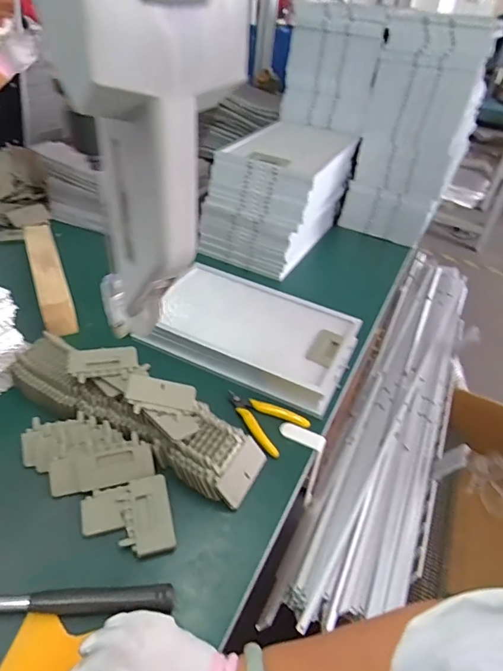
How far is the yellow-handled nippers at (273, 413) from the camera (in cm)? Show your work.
Endpoints: (230, 401), (279, 452)
True size ≈ 10.1 cm
Size in pixels = √((279 − 230)² + (452 − 401)²) = 71 px
Focal length ≈ 440 px
Distance = focal length × true size / size in pixels = 440 × 10.1 / 71 = 62.6 cm
